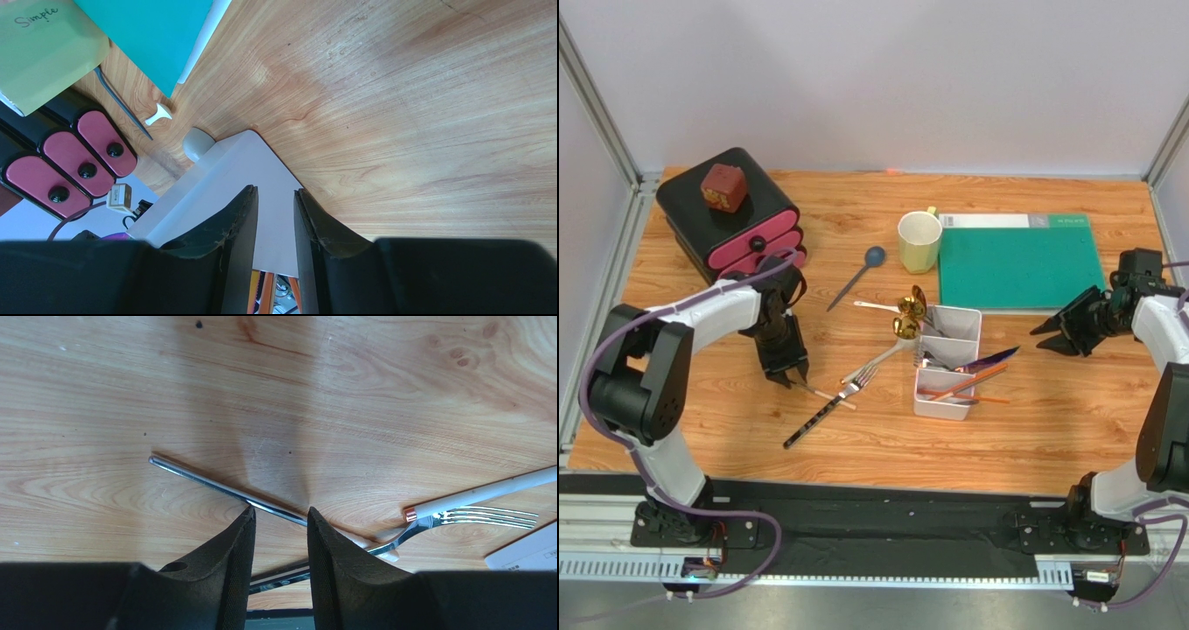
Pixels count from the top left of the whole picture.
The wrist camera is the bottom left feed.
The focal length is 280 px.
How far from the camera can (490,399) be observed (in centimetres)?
11.3

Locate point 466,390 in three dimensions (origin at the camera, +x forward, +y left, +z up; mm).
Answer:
(108, -71, 33)

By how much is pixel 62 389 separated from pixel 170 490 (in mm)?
57

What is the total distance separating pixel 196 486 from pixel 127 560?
9.2 cm

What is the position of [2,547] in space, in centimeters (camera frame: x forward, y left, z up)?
(14.7, 14.6, -3.7)

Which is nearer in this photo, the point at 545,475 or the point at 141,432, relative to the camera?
the point at 141,432

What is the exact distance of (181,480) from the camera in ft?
0.414

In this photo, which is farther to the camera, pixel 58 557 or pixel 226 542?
pixel 58 557

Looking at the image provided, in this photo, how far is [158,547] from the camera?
0.167 metres

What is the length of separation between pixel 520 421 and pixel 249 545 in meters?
0.131

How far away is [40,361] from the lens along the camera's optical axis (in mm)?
81

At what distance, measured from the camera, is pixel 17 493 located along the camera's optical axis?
0.119 metres

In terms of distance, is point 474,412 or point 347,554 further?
point 474,412

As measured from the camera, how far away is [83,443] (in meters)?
0.104

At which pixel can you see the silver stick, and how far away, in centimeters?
(203, 479), 12.6 centimeters

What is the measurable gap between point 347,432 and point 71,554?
16.7 centimetres

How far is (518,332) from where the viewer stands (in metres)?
0.093

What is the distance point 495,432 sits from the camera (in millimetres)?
129

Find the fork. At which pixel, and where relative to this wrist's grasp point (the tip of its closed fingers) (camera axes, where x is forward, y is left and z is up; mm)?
[484, 515], offset (42, -138, -8)
